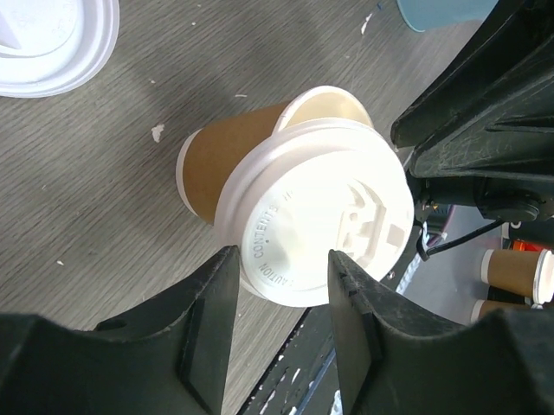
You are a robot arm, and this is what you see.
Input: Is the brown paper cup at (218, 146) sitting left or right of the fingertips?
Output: left
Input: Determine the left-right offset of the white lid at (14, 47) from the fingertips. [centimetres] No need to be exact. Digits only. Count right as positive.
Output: -11
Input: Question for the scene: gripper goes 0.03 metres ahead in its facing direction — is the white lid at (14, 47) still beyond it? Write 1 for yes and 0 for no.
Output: 1
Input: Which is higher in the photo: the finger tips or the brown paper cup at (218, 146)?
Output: the brown paper cup at (218, 146)
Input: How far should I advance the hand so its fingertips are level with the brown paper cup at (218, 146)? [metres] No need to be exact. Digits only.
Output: 0.06
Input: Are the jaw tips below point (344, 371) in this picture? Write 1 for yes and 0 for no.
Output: 0
